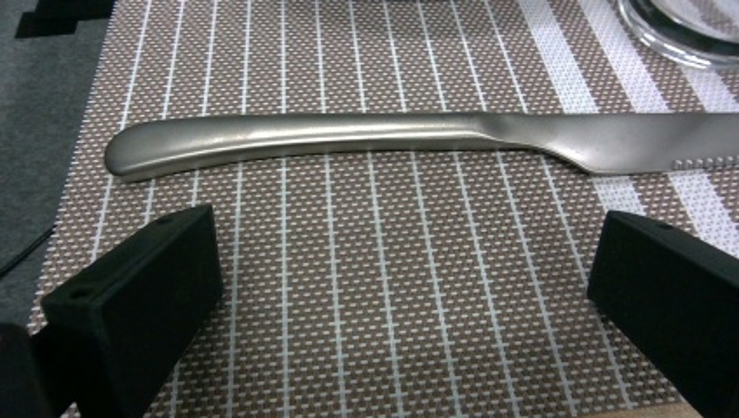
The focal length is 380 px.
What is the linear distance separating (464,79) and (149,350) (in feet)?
0.38

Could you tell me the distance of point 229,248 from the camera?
0.10 meters

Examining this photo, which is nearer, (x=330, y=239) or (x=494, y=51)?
(x=330, y=239)

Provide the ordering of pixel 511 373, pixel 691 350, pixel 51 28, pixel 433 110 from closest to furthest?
1. pixel 691 350
2. pixel 511 373
3. pixel 433 110
4. pixel 51 28

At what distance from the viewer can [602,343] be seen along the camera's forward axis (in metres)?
0.09

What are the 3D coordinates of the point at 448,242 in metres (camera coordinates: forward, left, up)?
(0.102, -0.021, -0.009)

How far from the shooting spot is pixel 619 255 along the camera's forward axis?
3.01 inches

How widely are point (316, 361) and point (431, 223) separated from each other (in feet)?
0.15

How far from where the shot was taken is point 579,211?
0.10 meters

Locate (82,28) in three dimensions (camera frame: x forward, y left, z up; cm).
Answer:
(95.3, 72.8, 45.9)

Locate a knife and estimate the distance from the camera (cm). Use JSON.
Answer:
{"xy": [419, 138], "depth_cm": 11.0}

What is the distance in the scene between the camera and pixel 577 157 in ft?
0.35

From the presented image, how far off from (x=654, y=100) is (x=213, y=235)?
139mm

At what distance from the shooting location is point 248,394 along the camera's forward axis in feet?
0.28

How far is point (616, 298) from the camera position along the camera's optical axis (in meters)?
0.08

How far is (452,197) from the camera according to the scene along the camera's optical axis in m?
0.11

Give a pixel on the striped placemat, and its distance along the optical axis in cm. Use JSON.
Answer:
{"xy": [349, 305], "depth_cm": 9.5}

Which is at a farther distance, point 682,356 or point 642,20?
point 642,20

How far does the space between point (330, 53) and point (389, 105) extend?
0.03 metres
